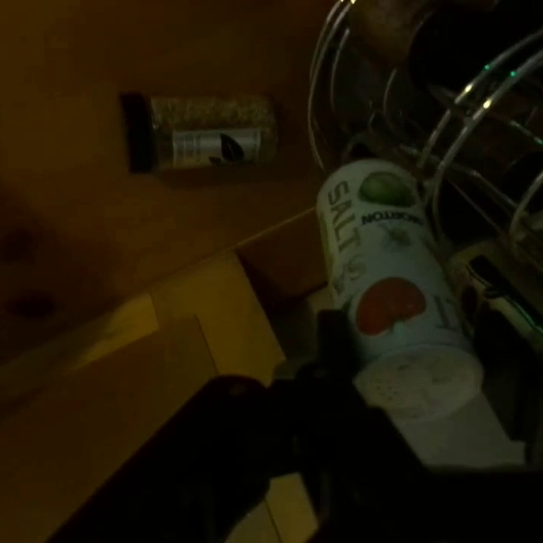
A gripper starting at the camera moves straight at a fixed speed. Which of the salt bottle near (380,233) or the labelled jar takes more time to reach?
the labelled jar

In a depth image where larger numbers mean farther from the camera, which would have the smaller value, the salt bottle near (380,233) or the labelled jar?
the salt bottle

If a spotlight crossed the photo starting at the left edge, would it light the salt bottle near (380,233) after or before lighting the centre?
after

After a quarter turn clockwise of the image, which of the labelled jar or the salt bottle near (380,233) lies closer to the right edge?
the labelled jar

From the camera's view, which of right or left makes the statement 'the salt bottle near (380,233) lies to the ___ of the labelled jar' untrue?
left

